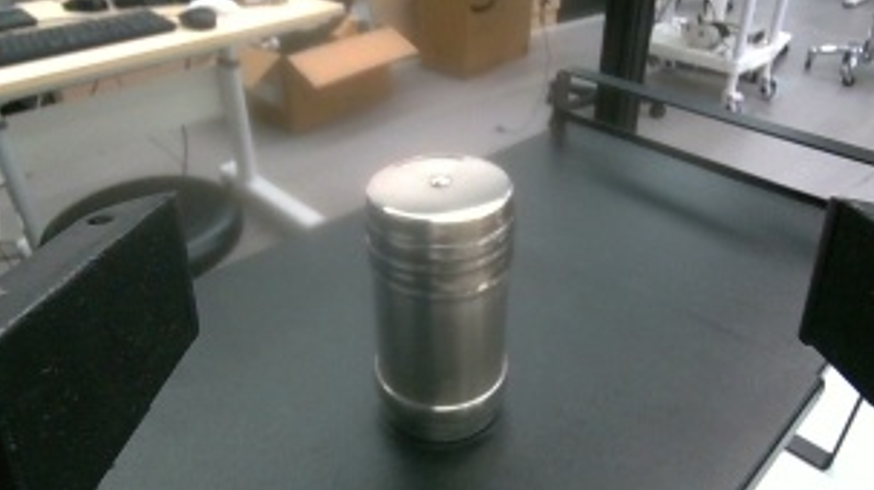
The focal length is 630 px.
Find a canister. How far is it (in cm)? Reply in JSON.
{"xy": [439, 292], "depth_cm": 16.2}
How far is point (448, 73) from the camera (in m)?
2.821
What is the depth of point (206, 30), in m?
1.263
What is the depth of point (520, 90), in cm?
267.7
